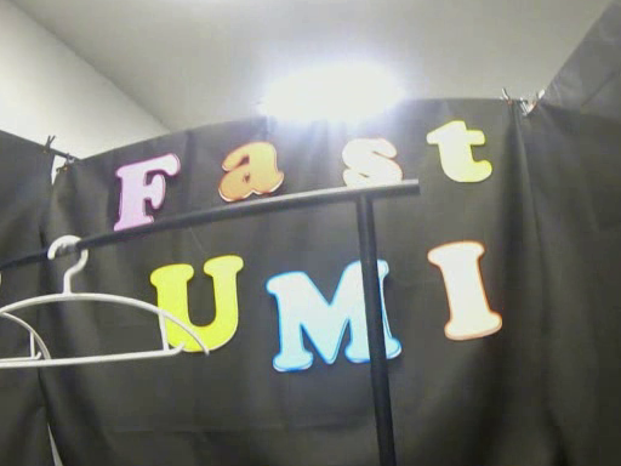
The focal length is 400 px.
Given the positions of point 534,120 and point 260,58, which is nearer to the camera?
point 534,120

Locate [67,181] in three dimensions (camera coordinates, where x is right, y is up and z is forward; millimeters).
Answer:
(-1110, 327, 1511)

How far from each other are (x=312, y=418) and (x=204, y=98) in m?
3.19

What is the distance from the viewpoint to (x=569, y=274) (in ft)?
2.95

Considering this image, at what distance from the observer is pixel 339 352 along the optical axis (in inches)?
39.47

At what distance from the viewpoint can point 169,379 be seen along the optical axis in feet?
3.48

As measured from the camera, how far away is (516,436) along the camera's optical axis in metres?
0.86

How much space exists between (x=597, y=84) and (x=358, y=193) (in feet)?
2.87

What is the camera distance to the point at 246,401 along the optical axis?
1.01 meters

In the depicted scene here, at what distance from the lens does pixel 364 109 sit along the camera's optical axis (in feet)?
4.33

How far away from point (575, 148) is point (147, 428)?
1.61m

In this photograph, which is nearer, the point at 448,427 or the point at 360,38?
the point at 448,427

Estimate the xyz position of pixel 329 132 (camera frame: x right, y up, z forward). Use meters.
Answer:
(0.054, 0.394, 1.299)

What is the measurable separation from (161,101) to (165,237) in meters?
2.58

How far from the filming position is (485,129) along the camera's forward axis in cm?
123.2

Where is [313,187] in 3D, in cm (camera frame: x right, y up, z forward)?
(0.7, 16.4, 122.3)

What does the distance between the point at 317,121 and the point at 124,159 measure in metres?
0.82

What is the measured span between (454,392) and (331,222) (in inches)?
25.82

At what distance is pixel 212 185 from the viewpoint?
1342 millimetres

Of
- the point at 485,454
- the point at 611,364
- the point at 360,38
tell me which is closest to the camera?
the point at 611,364

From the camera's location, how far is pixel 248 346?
1.06m

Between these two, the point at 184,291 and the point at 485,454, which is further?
the point at 184,291

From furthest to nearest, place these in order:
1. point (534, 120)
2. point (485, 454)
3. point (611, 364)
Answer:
point (534, 120) > point (485, 454) > point (611, 364)
